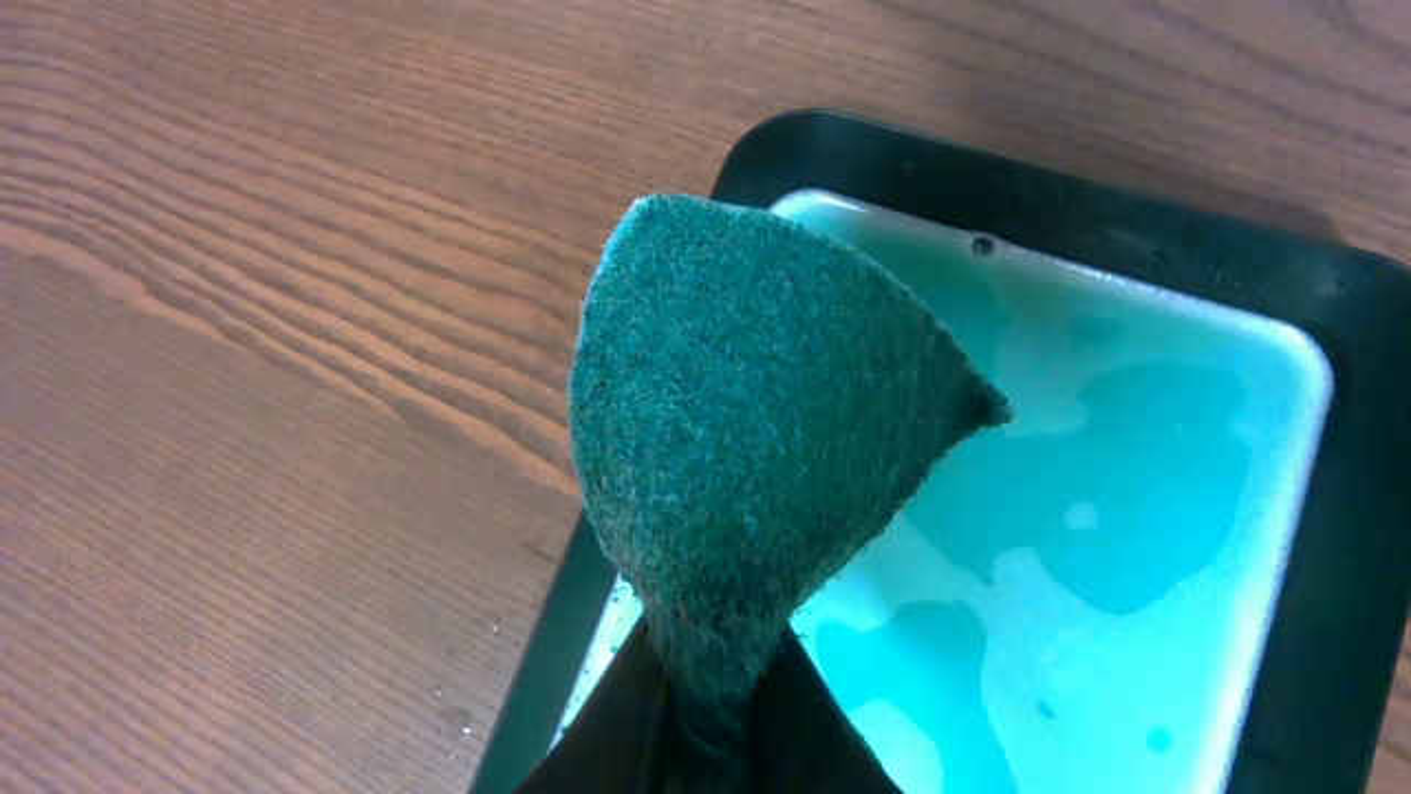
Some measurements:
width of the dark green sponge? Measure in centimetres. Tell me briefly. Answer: Approximately 4.1 cm.
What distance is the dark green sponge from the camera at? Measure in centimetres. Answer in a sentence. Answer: The camera is 7.6 cm from the dark green sponge.
